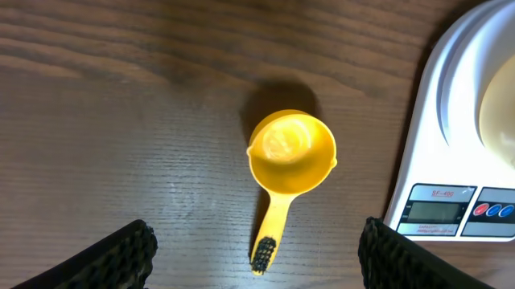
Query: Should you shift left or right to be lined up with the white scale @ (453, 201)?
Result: Should be right.
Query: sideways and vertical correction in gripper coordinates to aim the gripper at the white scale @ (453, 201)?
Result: Shift 7.0 in right and 3.2 in down.
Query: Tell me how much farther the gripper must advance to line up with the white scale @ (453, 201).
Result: Approx. 4.8 in.
